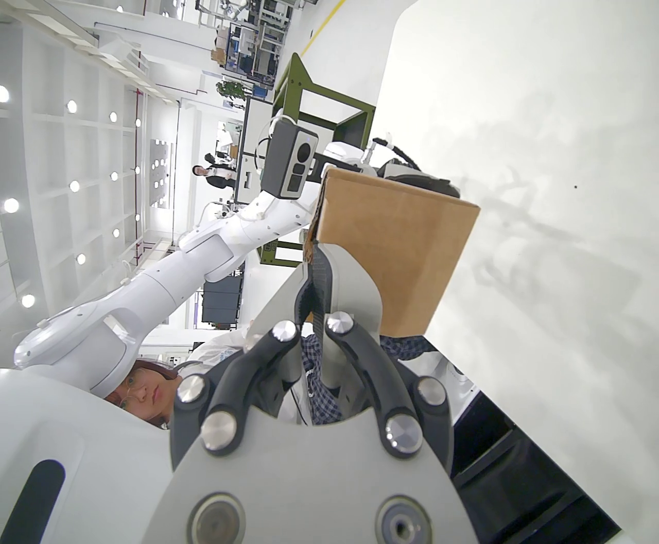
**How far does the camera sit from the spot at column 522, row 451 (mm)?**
496mm

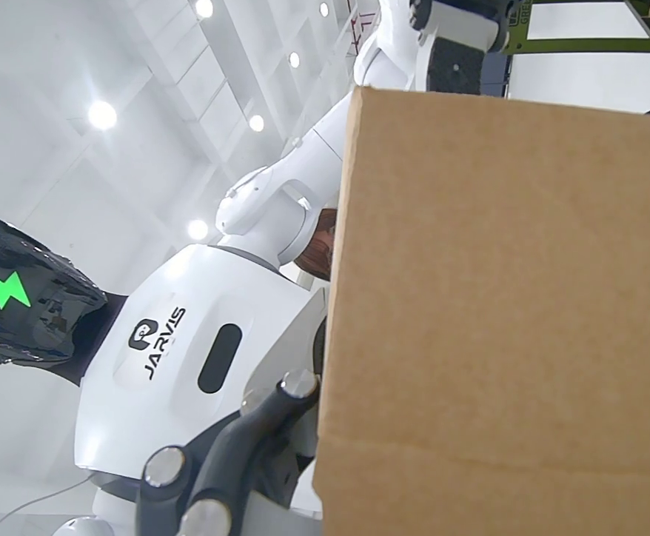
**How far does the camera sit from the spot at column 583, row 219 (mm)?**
64mm

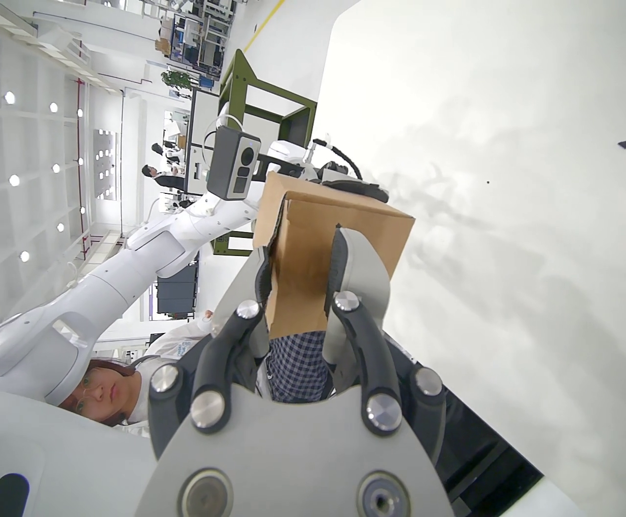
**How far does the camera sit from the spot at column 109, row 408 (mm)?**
478mm

